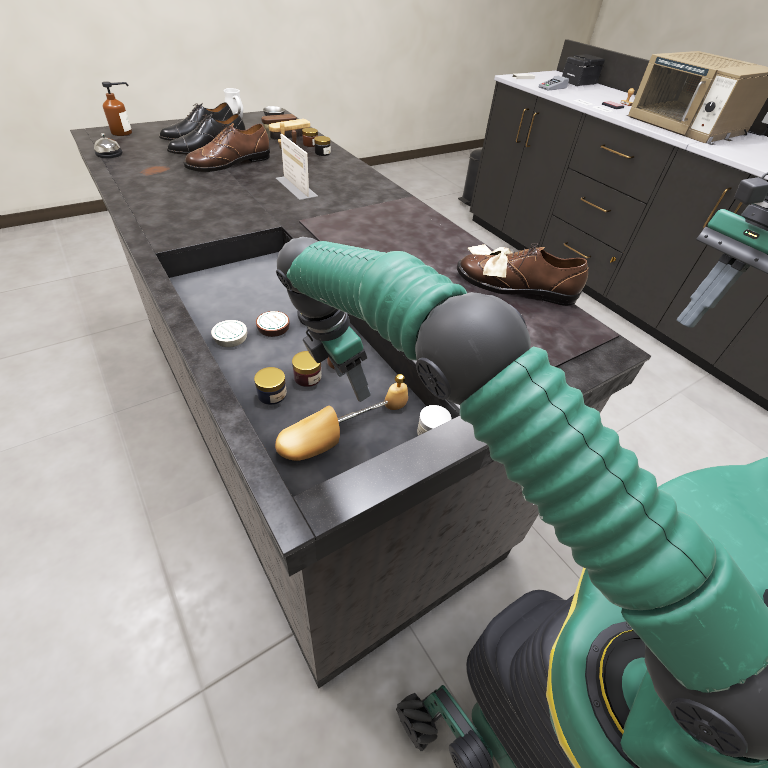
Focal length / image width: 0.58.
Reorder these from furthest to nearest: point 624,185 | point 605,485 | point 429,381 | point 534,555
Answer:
point 624,185
point 534,555
point 429,381
point 605,485

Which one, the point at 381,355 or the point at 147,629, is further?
the point at 147,629

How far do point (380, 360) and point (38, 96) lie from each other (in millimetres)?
3087

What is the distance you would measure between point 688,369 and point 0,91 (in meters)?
4.116

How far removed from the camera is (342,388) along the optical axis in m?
0.968

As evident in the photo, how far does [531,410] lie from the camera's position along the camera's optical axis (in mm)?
334

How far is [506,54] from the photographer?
424.2cm

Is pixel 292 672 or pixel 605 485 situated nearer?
pixel 605 485

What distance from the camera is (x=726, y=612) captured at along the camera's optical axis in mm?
305

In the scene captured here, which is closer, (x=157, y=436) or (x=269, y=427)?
(x=269, y=427)

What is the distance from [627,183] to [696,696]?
8.740ft

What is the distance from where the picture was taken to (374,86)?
3755 millimetres

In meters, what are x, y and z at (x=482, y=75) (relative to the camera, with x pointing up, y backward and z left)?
(2.847, -4.242, -0.909)

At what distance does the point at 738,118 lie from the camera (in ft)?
7.053

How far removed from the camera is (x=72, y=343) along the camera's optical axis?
2274mm

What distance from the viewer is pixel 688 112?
212.8 centimetres

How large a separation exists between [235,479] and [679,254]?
7.737 feet

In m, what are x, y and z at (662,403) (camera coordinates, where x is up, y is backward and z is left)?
(-0.096, -2.259, -1.369)

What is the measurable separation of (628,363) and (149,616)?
5.038ft

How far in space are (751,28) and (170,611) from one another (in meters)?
5.479

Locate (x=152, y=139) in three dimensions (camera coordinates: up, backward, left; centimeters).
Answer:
(90.2, -169.5, 85.4)

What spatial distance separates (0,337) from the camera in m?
2.270

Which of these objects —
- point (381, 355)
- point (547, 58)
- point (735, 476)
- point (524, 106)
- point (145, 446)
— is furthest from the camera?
point (547, 58)
